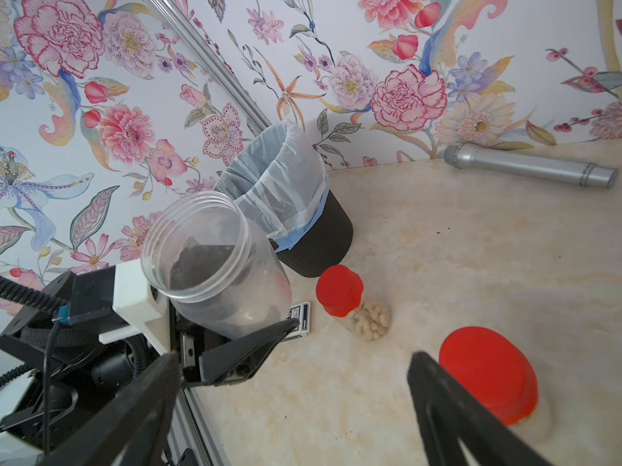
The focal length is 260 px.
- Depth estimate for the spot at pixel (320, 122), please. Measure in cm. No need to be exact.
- The spot at pixel (320, 122) has a depth from the camera of 70 centimetres.
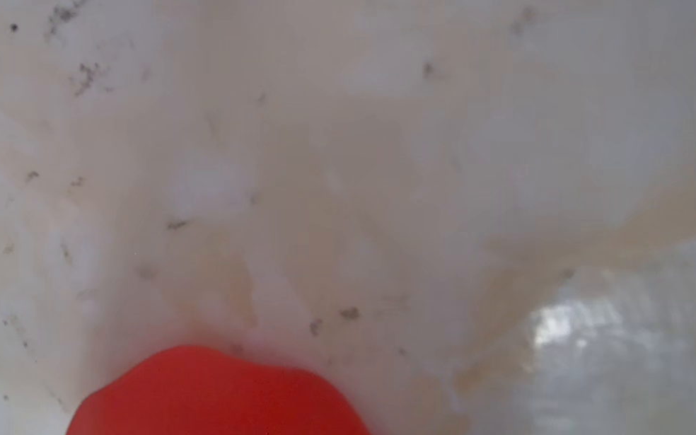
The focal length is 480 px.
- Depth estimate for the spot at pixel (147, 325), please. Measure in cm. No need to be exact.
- The spot at pixel (147, 325) has a depth from the camera of 9 centimetres.
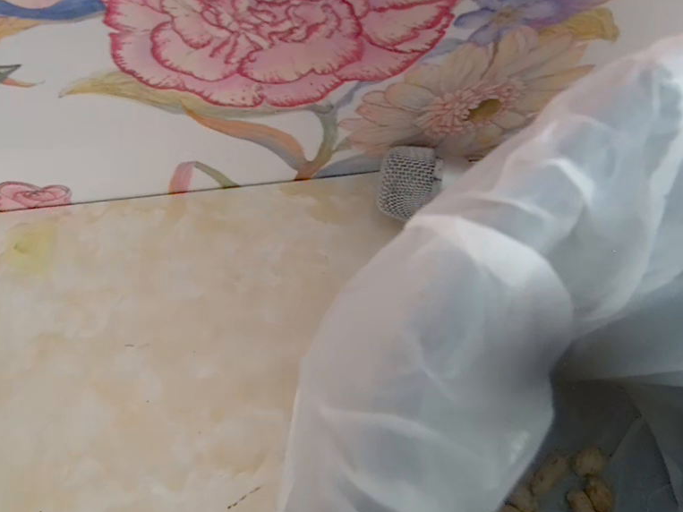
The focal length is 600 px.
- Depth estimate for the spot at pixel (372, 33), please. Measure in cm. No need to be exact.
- The spot at pixel (372, 33) has a depth from the camera of 28 centimetres.
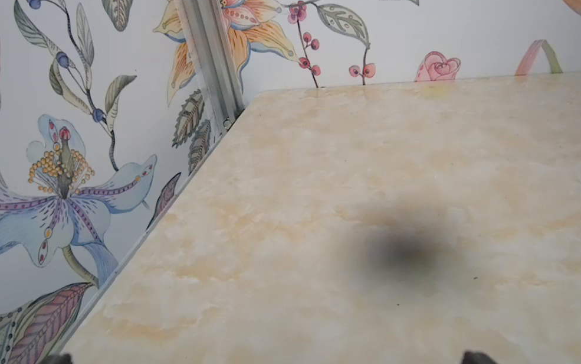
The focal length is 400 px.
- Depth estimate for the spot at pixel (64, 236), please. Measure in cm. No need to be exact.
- The spot at pixel (64, 236) has a depth from the camera of 34 centimetres.
